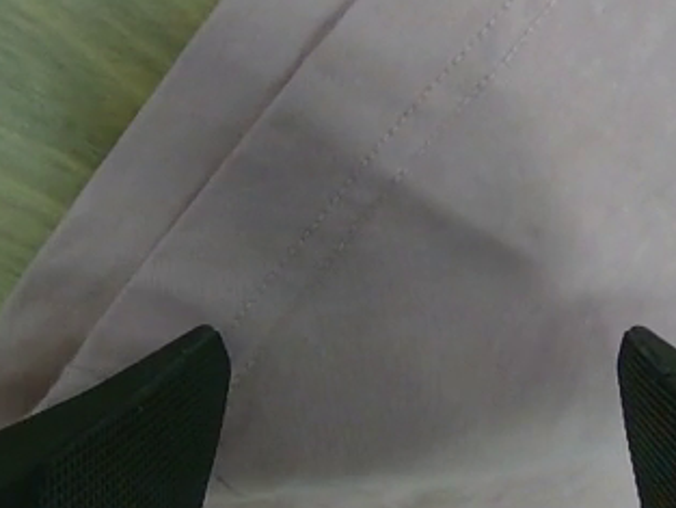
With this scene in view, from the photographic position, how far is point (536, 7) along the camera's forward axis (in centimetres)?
15.0

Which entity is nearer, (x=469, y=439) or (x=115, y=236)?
(x=115, y=236)

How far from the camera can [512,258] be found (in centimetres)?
16.4

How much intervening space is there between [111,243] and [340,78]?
0.049 m

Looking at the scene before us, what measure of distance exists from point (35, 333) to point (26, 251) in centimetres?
1.5

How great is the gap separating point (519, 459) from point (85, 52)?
0.116 meters

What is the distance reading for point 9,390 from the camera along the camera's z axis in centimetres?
15.9

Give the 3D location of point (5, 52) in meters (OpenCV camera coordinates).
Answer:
(-0.053, -0.032, 0.143)

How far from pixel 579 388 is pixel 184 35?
0.105 meters

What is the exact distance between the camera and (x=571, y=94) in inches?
6.13

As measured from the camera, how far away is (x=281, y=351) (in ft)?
0.538

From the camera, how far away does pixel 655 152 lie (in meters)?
0.161

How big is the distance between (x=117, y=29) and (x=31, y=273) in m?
0.045

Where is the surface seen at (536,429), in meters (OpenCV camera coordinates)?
(0.042, 0.037, 0.177)

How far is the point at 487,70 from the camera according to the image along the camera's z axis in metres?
0.152

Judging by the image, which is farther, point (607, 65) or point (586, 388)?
point (586, 388)

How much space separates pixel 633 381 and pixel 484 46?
0.065m

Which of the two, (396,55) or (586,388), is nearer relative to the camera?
(396,55)

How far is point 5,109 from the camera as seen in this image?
0.478ft

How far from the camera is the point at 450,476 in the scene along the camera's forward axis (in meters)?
0.178

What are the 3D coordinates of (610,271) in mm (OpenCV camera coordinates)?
(56, 4, 168)
